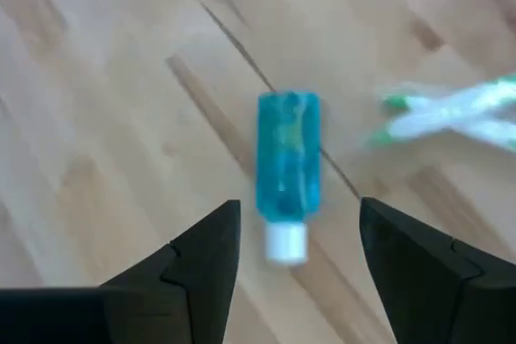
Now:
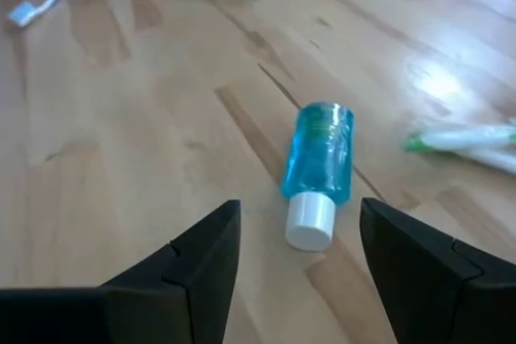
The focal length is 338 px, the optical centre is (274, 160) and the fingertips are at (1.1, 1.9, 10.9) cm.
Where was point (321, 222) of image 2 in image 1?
[293, 251]
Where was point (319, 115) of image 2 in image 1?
[278, 117]
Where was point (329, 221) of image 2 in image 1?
[301, 246]
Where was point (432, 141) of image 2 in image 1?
[401, 131]
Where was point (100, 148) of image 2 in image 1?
[96, 167]
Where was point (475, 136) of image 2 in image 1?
[453, 111]
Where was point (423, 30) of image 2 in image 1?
out of view
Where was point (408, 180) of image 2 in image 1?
[380, 163]
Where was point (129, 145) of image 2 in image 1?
[116, 158]
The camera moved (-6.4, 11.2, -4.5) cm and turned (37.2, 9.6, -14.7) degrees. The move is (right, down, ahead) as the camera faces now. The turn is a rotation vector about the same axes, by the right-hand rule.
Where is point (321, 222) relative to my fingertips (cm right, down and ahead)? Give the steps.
Same point in image 1: (293, 251)
Lens distortion: small
With the camera's turn undone = (293, 251) rotated by (-37.2, -9.6, 14.7) degrees = (150, 592)
Disparity in y = 592 - 222 = 370 px
Pixels from centre = 592 - 160 = 432 px
Depth = (focal length * move down - pixels from centre * move ahead) / disparity = (338 * 11.2 - 432 * (-4.5)) / 370 = (3785.6 - (-1944)) / 370 = 5729.6 / 370 = 15.5 cm
Right of the camera = (x - centre x) * depth / focal length = (321 - 274) * 15.5 / 338 = 2.2 cm
Down from the camera = (y - centre y) * depth / focal length = (222 - 160) * 15.5 / 338 = 2.8 cm
From the fingertips = (right, down, depth) - fingertips = (2.2, 2.8, 15.5) - (1.1, 1.9, 10.9) = (1.1, 0.9, 4.6) cm
Is that point where the fingertips would close? no
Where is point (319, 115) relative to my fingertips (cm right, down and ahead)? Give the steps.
Same point in image 1: (278, 117)
Lens distortion: small
With the camera's turn undone = (278, 117) rotated by (-37.2, -9.6, 14.7) degrees = (196, 348)
Disparity in y = 348 - 115 = 233 px
Pixels from centre = 348 - 160 = 188 px
Depth = (focal length * move down - pixels from centre * move ahead) / disparity = (338 * 11.2 - 188 * (-4.5)) / 233 = (3785.6 - (-846)) / 233 = 4631.6 / 233 = 19.9 cm
Right of the camera = (x - centre x) * depth / focal length = (319 - 274) * 19.9 / 338 = 2.6 cm
Down from the camera = (y - centre y) * depth / focal length = (115 - 160) * 19.9 / 338 = -2.6 cm
From the fingertips = (right, down, depth) - fingertips = (2.6, -2.6, 19.9) - (1.1, 1.9, 10.9) = (1.5, -4.5, 9.0) cm
Is that point where the fingertips would close? no
